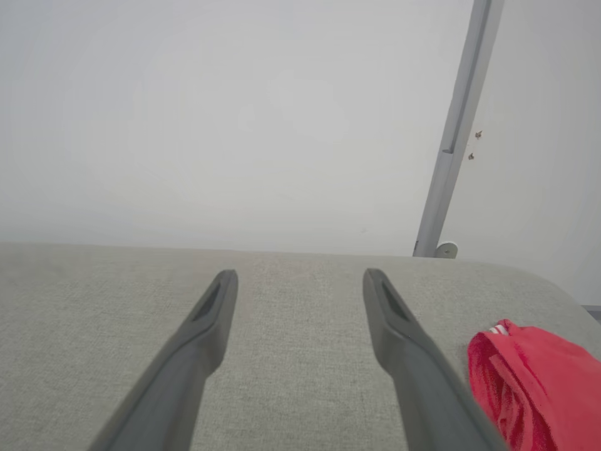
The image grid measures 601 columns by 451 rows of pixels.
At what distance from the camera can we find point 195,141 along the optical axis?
496 millimetres

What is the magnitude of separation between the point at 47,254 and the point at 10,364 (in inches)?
7.63

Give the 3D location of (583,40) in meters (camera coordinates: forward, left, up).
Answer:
(0.475, -0.449, 0.293)

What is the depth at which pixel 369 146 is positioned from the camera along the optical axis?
0.505m

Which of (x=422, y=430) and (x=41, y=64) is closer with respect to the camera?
(x=422, y=430)

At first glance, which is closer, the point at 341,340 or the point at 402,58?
the point at 341,340

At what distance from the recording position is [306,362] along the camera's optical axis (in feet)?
0.850

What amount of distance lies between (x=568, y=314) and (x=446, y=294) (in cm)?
13.5

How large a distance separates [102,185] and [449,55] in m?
0.595

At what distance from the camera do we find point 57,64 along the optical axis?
0.428 m

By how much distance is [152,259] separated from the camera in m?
0.386

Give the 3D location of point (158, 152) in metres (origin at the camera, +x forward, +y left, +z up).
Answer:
(0.503, 0.233, 0.120)

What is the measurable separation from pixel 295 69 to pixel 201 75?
139 mm

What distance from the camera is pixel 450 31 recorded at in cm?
43.6

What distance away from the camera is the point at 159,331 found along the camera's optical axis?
0.280 meters

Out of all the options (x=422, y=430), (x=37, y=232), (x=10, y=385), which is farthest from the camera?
(x=37, y=232)

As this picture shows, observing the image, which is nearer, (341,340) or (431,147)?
(341,340)

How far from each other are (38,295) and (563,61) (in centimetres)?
80.3

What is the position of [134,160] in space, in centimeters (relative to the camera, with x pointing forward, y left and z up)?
(50.9, 27.8, 10.9)

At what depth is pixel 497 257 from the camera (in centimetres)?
67.0

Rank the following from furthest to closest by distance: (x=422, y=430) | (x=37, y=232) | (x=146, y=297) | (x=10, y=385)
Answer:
1. (x=37, y=232)
2. (x=146, y=297)
3. (x=10, y=385)
4. (x=422, y=430)

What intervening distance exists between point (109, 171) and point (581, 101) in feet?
2.693

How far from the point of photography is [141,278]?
0.348 meters
